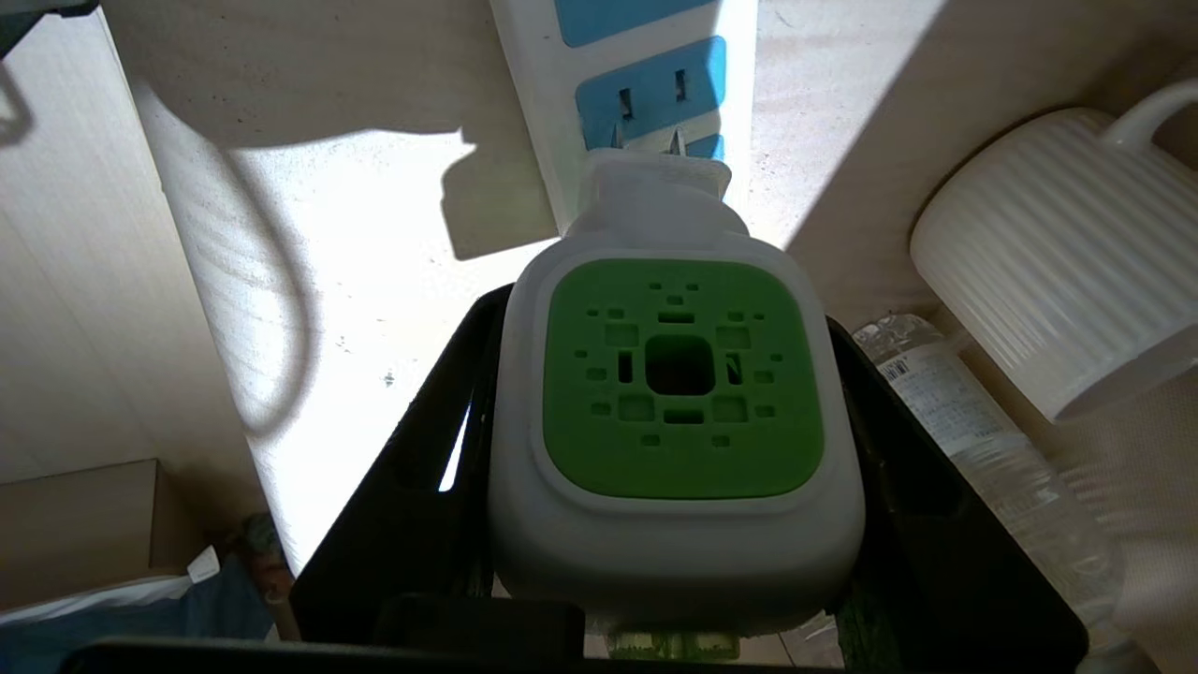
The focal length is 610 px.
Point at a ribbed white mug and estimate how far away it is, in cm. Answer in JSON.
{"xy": [1054, 241], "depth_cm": 21.5}
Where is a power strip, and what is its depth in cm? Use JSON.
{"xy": [630, 64], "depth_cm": 14.7}
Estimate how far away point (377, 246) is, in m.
0.18
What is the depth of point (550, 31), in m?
0.14
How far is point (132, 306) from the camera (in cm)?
101.4
